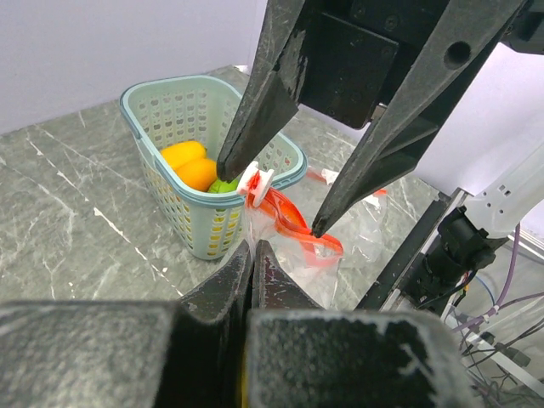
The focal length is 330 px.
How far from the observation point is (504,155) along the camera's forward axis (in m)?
0.707

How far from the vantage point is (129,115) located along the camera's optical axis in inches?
18.77

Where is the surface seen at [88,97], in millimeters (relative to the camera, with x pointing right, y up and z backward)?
(-406, 243, -734)

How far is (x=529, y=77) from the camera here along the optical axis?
617 mm

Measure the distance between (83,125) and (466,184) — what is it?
876mm

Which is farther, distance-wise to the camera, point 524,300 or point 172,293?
point 524,300

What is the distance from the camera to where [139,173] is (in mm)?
638

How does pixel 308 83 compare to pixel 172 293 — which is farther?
pixel 172 293

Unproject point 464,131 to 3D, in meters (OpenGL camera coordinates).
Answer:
(0.429, 0.166, -0.731)

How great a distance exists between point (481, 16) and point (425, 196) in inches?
28.27

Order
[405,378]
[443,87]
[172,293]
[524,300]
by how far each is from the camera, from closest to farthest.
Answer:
[405,378] → [443,87] → [172,293] → [524,300]

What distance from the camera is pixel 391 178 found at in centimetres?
16.0

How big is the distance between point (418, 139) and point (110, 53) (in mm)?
751

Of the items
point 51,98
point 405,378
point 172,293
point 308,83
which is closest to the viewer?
point 405,378

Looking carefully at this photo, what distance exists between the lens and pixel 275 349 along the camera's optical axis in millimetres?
30

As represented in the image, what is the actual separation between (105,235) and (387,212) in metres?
0.538

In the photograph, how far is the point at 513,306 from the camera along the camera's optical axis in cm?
81.8

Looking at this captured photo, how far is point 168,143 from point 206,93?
0.117 m

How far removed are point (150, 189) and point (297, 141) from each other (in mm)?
380

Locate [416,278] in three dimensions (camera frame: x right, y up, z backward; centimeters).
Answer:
(25.6, -12.7, -58.4)

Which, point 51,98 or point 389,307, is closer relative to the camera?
point 389,307

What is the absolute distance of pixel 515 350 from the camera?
0.896 m

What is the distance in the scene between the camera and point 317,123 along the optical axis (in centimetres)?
88.6
